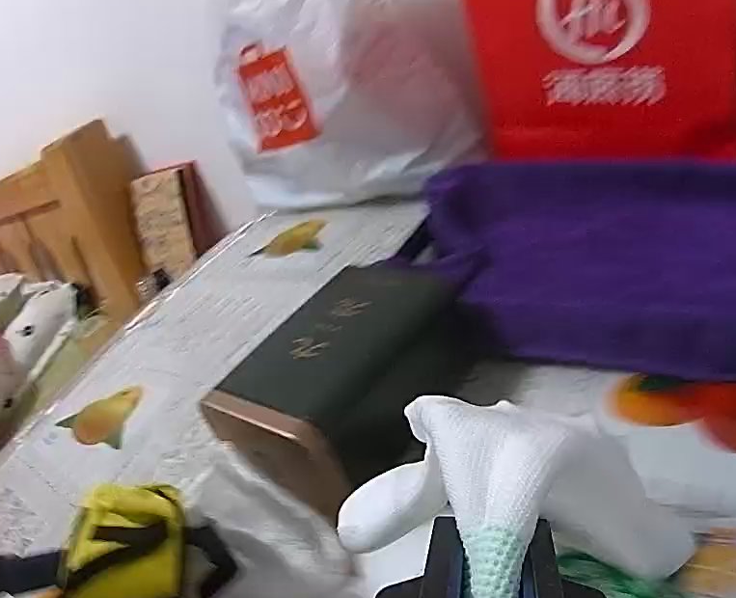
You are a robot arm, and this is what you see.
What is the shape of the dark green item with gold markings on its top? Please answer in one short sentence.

It is a rectangular box shape.

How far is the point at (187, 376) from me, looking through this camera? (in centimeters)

42.0

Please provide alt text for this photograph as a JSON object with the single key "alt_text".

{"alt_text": "A gripper holds a white knitted glove above a cluttered table with a dark box, purple fabric and shopping bags."}

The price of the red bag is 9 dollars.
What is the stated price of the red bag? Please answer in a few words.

9 dollars

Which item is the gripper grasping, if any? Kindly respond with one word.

Glove

